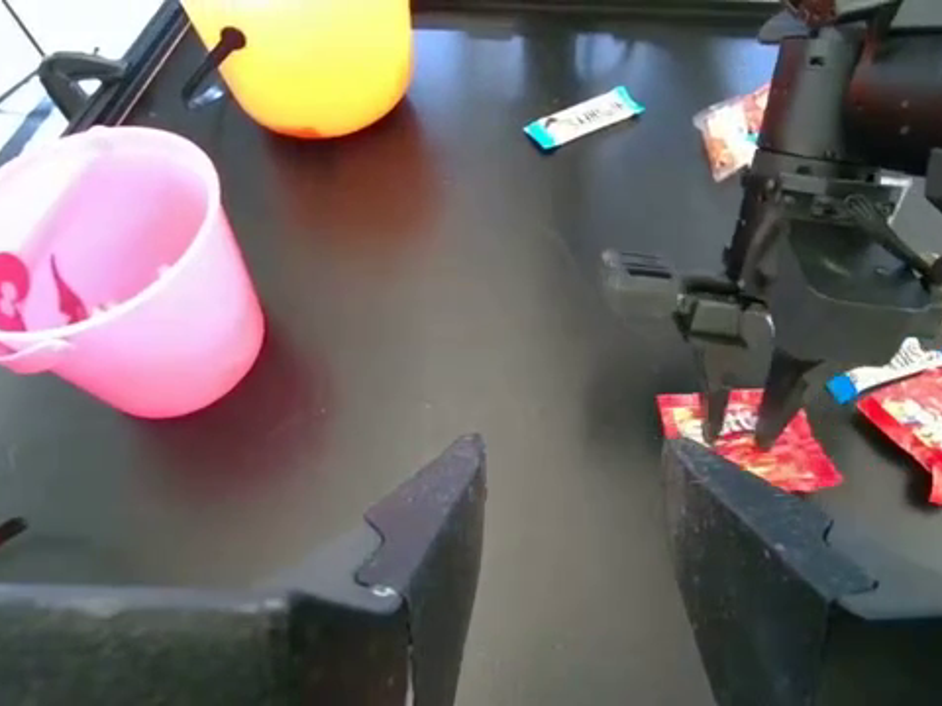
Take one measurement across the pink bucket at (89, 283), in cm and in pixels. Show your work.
True size ≈ 15.8 cm
Opposite edges: (45, 148), (132, 413)
Apparent size = √((132 − 45)² + (413 − 148)²) = 279 px
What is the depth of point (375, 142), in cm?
52.0
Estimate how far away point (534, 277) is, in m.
0.437
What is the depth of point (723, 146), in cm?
48.4
